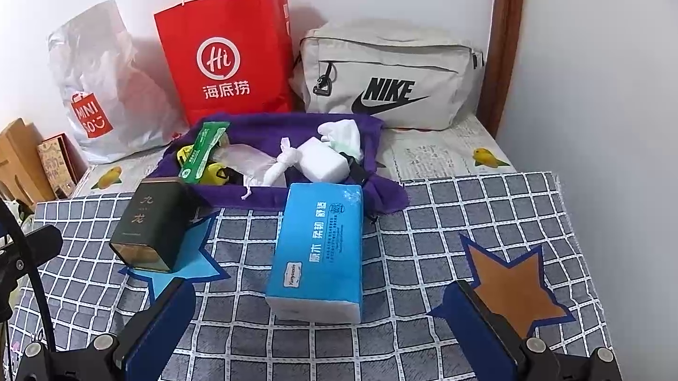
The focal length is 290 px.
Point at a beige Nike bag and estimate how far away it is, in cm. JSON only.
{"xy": [404, 75], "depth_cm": 48.1}
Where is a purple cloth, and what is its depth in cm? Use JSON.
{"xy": [262, 132], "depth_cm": 54.2}
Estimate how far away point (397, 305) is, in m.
0.291
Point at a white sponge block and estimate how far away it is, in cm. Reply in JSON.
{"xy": [320, 164], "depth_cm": 40.7}
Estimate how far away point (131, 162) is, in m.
0.528
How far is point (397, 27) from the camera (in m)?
0.499
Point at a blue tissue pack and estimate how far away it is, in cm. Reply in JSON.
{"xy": [314, 279], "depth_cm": 26.3}
